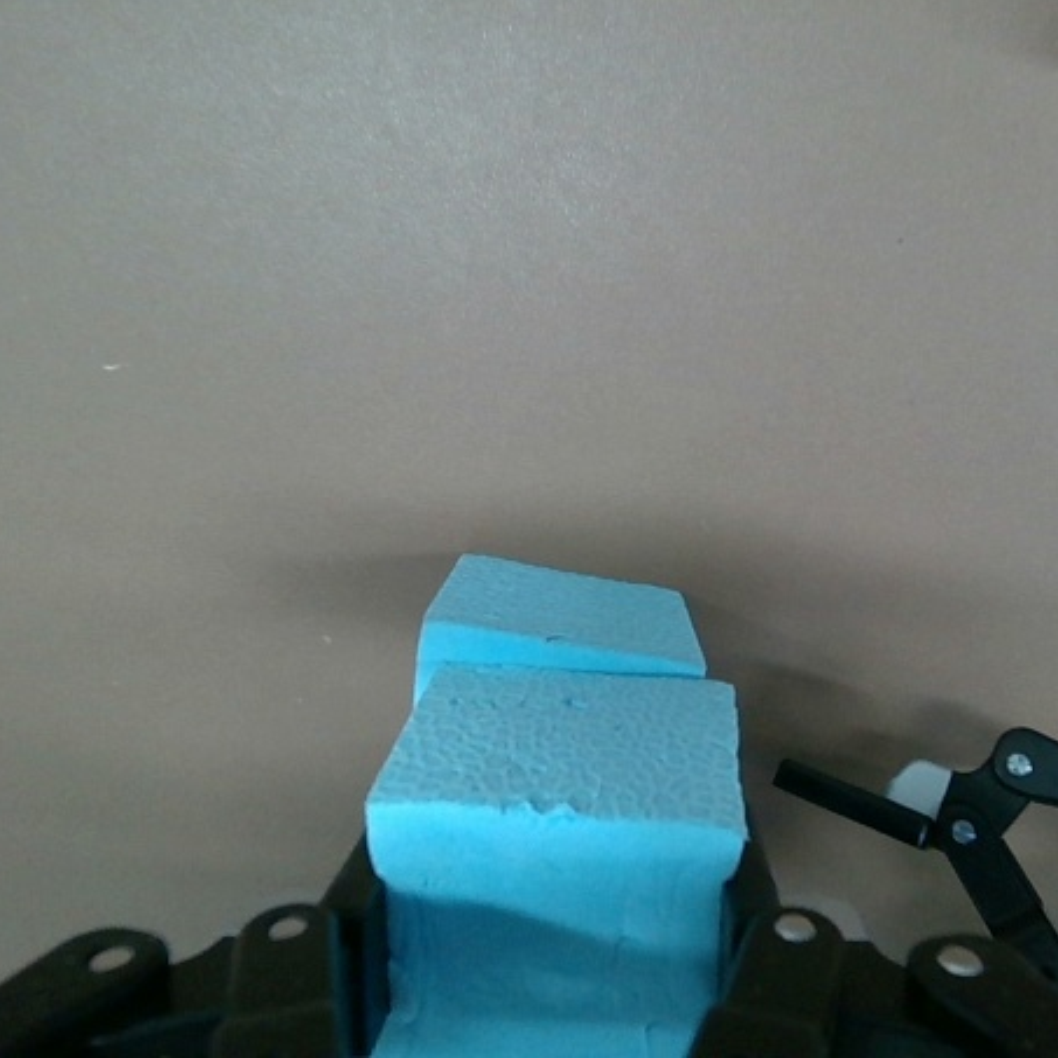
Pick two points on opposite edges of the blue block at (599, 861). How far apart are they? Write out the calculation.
True span ≈ 5.2 cm
Edges: (371, 860), (736, 863)
Span in pixels = sqrt((736 - 371)^2 + (863 - 860)^2) = 365 px
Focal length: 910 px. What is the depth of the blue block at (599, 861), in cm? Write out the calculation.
Distance = focal length * true span / span in pixels = 910 * 5.2 / 365 = 13.0 cm
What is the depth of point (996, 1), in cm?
22.0
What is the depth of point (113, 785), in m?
0.24
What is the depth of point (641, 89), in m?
0.22
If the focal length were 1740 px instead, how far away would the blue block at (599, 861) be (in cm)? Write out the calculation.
Distance = focal length * true span / span in pixels = 1740 * 5.2 / 365 = 24.8 cm
